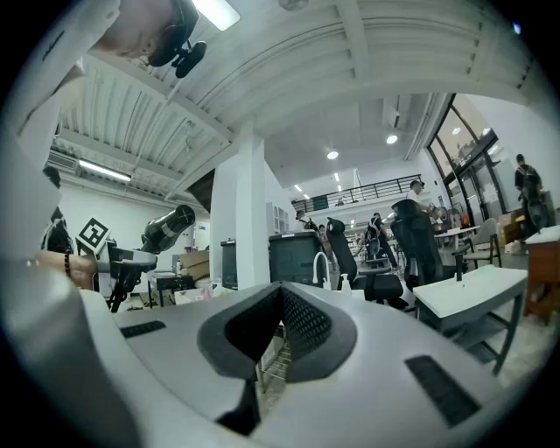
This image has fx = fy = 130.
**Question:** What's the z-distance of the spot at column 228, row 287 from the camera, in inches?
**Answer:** 62.3

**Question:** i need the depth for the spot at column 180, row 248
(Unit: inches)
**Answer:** 143.8

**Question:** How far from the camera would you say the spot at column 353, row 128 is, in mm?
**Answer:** 3980

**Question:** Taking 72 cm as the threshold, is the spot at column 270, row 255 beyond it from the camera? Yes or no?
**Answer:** yes

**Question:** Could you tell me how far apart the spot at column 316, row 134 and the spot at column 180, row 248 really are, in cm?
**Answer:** 625.4

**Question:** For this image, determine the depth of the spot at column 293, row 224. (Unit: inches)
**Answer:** 156.6

